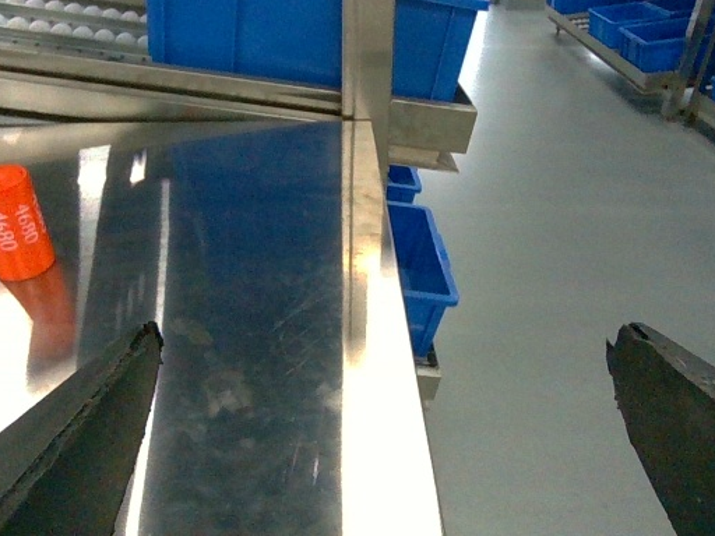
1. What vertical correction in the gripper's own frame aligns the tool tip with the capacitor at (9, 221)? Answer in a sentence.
The up/down move of the end effector in its own frame that lines it up with the capacitor at (9, 221) is 0.148 m down.
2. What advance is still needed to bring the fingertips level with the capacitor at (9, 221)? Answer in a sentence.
Only counting the approach direction, the capacitor at (9, 221) is forward of the fingertip plane by 0.283 m.
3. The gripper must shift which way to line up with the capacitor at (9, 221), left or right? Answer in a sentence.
Measured against the claw, the capacitor at (9, 221) lies left.
